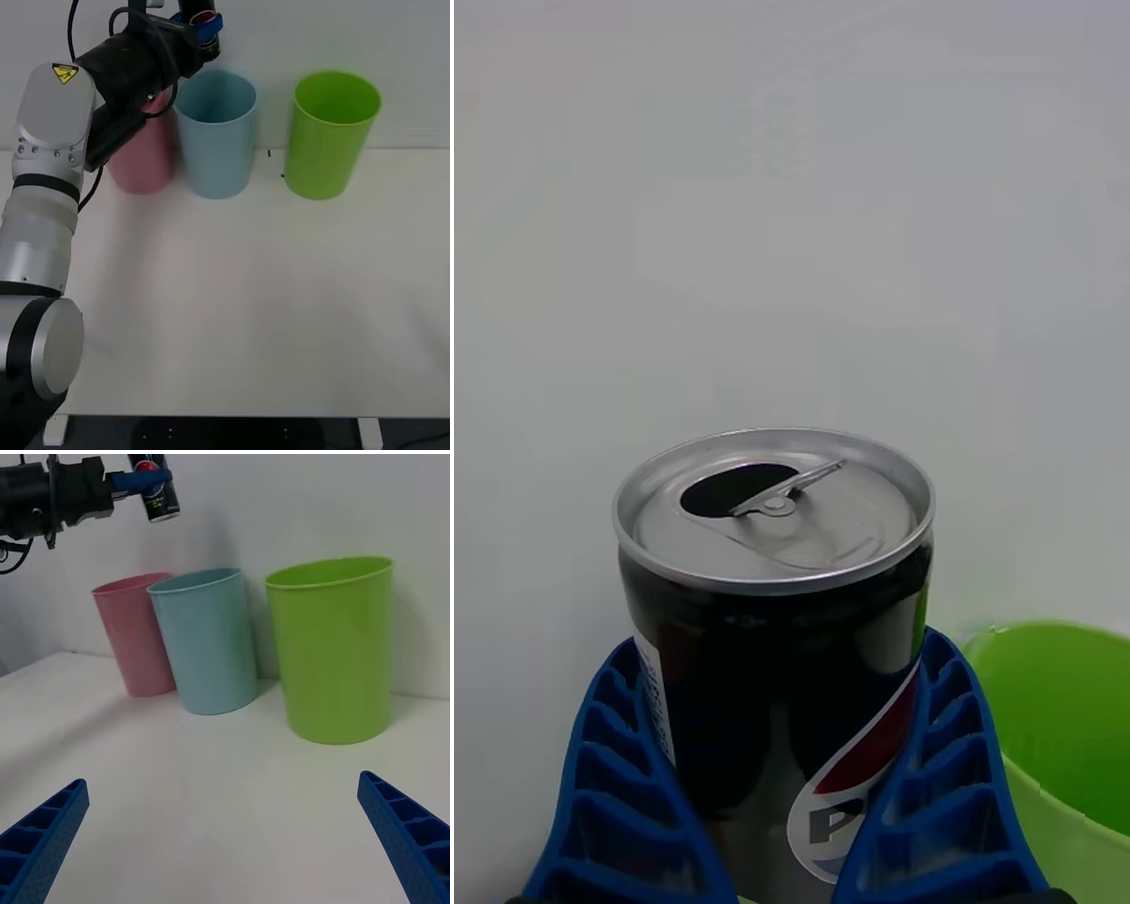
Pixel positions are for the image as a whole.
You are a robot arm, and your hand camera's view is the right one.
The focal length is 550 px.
(1) how far away is point (x=795, y=223) from the camera in this shot
Solution: 212 mm
(2) Which is further off, point (x=1046, y=622) or point (x=565, y=43)?
Solution: point (x=1046, y=622)
(3) Checking: how far is point (x=519, y=496) from my camera right now?
Solution: 190 mm
(4) please estimate depth for point (x=489, y=115)
Solution: 156 mm
(5) What distance separates point (x=1046, y=622) from point (x=795, y=223)?
Solution: 325 mm
(6) Find the distance between point (x=1093, y=506) and the camera.
Solution: 419 mm
(7) i need the depth for point (x=938, y=18)
Solution: 217 mm
(8) How far off is point (x=1093, y=506) from point (x=938, y=18)?
Solution: 339 mm
